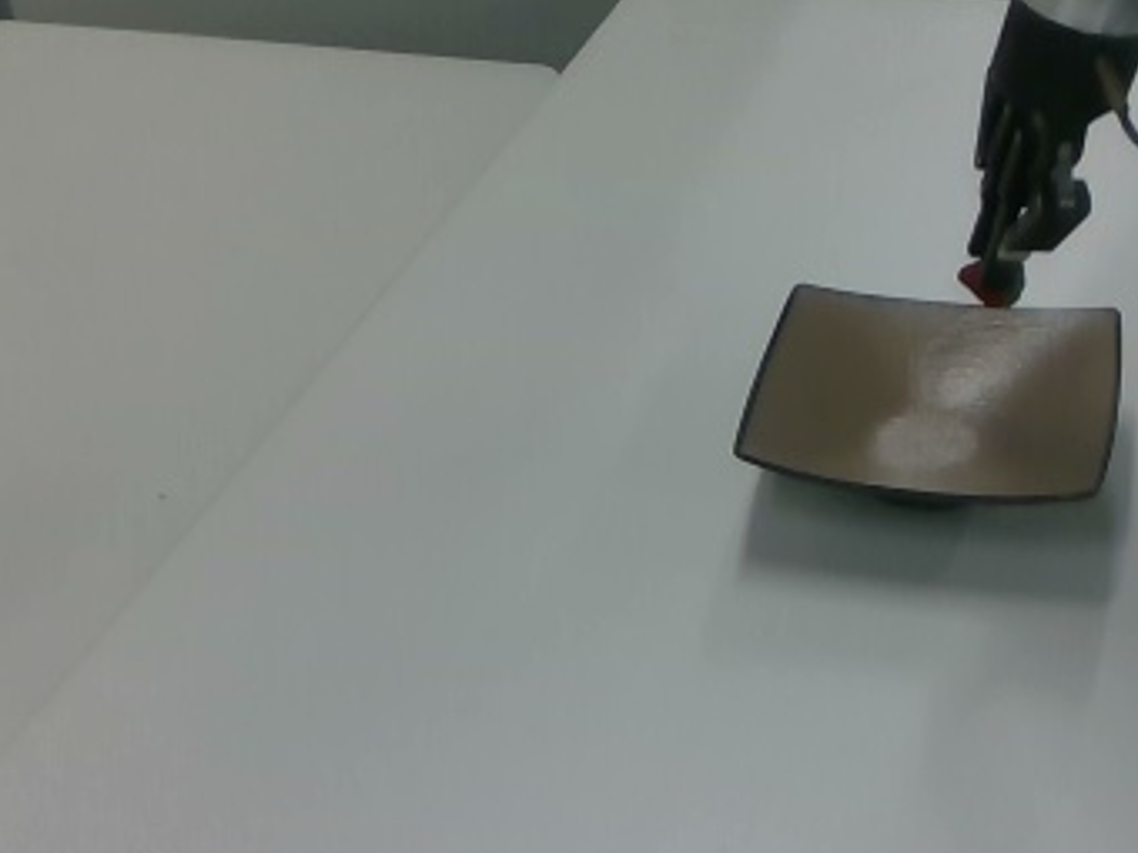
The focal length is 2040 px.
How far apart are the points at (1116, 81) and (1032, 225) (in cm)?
8.6
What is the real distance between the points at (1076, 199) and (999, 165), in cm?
8.2
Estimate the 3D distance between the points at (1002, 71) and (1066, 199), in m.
0.076
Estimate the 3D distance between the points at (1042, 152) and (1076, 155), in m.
0.018
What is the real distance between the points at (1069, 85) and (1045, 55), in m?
0.020
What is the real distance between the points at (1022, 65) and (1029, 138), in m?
0.051
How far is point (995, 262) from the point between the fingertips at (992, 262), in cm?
2.5
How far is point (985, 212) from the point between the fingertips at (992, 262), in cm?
3.1
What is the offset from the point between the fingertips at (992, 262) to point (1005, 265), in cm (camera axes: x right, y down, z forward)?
0.1, 0.6, -3.1
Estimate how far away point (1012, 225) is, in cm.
113.1
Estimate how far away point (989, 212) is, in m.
1.183
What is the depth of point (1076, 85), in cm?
106.2
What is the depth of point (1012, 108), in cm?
112.4
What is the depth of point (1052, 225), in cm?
110.5
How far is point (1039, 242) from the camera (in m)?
1.131
